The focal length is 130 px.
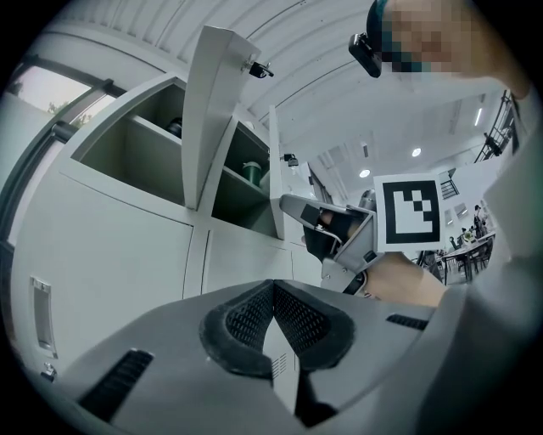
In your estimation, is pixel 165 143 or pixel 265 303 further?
pixel 165 143

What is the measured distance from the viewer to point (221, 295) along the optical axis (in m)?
0.076

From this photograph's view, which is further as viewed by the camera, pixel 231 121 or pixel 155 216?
pixel 231 121

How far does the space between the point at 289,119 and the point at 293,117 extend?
0.055 metres

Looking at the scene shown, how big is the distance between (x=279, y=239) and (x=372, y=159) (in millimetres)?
5791

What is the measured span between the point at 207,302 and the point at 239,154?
0.607 m

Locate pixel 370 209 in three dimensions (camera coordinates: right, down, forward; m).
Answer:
(0.088, -0.006, 0.100)

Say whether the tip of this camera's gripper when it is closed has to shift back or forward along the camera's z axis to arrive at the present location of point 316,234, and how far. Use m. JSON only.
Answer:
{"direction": "forward", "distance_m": 0.065}

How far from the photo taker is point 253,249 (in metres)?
0.309

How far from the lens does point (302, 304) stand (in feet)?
0.234

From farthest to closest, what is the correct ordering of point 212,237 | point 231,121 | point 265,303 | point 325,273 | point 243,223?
point 243,223 > point 231,121 > point 212,237 > point 325,273 > point 265,303

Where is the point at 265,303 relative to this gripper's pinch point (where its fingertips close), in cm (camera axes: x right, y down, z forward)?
(-1.4, 1.6, -1.9)

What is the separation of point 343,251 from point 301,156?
168.9 cm

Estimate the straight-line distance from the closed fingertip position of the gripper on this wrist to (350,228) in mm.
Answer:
81

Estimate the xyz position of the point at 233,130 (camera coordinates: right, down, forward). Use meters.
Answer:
(-0.139, -0.303, 0.390)

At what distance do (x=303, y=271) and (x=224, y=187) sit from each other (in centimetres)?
43.6

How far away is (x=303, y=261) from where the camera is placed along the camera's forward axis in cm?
48.7

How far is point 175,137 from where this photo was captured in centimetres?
26.9

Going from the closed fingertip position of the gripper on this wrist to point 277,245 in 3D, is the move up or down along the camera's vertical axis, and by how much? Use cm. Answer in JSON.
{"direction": "down", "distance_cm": 3.8}

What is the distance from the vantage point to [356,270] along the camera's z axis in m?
0.100

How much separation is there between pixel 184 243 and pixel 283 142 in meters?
1.835

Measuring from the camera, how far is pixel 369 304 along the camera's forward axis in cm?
5.8

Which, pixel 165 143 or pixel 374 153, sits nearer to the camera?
pixel 165 143

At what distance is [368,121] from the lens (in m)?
1.088

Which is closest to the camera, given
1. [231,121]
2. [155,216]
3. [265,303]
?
[265,303]

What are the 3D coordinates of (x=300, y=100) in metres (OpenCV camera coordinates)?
(0.304, -1.288, 1.119)

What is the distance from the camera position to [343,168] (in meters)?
4.609
